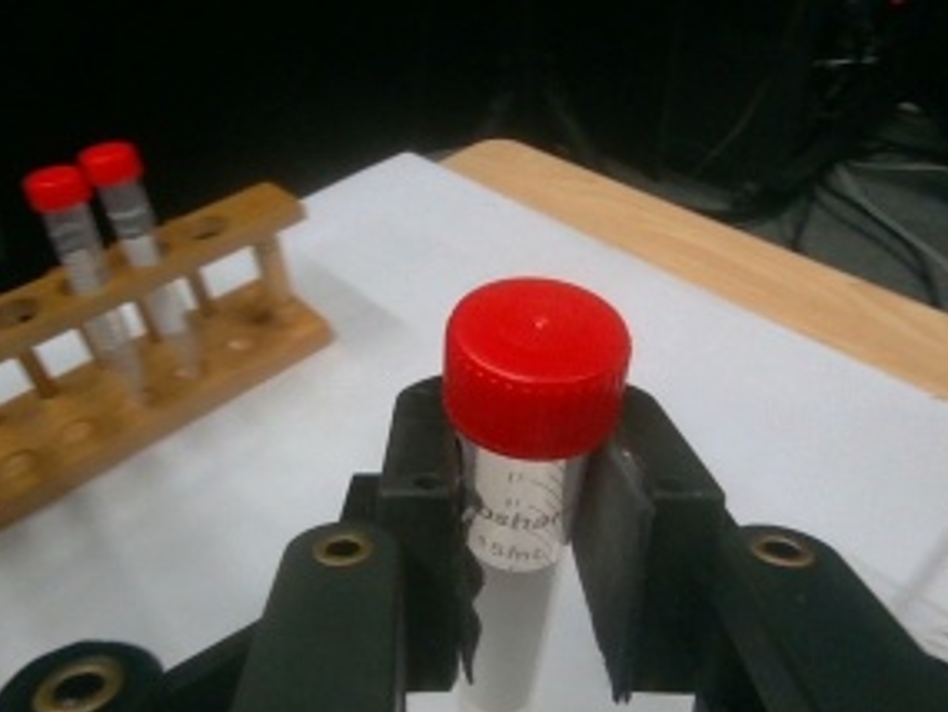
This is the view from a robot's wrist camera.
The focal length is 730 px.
<question>Teleop here, how wide is the red cap at x=533, y=337 so I can set the jaws?
a: 17 mm b: 29 mm</question>
<answer>a</answer>
